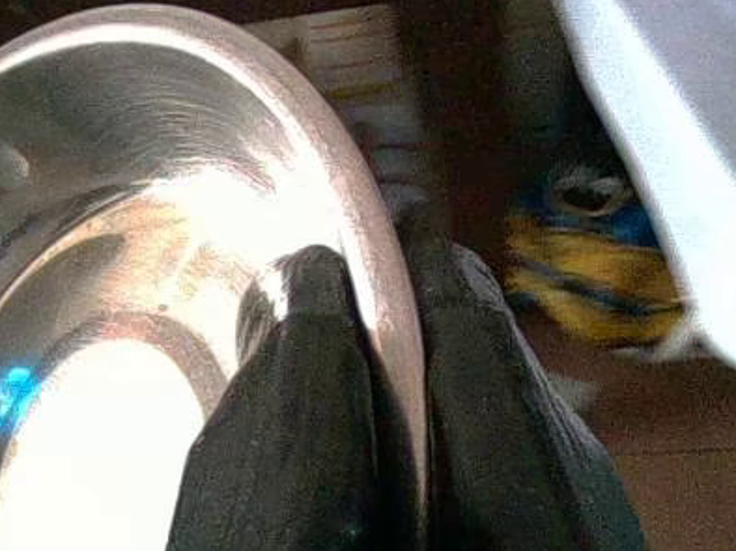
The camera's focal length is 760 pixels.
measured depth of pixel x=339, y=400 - 7 centimetres
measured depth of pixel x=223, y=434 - 7 centimetres
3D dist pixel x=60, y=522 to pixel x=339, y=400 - 11 centimetres
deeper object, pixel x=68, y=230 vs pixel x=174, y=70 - pixel x=68, y=230
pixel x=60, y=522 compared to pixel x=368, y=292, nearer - pixel x=368, y=292
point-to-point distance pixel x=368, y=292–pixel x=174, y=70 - 6 centimetres
